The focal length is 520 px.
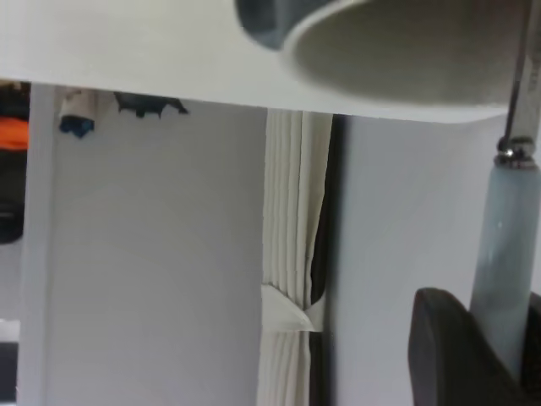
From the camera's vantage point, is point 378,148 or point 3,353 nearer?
point 378,148

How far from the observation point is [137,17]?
0.366 meters

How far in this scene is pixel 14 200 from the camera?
2923 millimetres

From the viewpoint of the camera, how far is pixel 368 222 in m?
1.076

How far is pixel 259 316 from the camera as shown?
1.655 meters

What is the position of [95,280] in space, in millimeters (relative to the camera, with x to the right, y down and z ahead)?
(-549, 217, 1581)

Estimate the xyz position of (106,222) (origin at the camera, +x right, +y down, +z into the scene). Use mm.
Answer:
(-513, 39, 1575)

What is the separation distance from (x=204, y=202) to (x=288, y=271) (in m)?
0.407

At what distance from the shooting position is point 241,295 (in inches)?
64.24

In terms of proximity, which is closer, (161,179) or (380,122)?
(380,122)

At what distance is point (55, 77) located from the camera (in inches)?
22.40

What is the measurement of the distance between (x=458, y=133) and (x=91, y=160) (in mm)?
1153

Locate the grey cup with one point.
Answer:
[397,51]

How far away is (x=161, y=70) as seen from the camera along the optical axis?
0.510 meters

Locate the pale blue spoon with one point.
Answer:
(506, 255)

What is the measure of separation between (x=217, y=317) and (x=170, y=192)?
419 mm

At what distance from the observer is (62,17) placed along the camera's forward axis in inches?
14.86

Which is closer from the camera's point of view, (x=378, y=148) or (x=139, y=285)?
(x=378, y=148)

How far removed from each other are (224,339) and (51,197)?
0.679 meters
